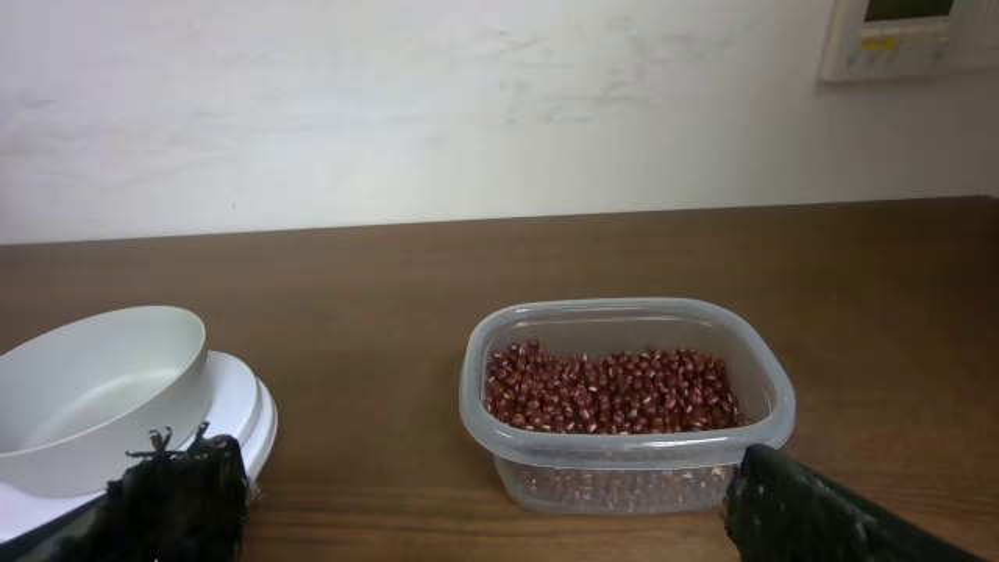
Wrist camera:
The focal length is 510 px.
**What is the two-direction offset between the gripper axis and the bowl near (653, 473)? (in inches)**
Right by 2.9 inches, then down by 4.2 inches

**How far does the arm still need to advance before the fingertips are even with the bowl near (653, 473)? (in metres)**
~0.104 metres

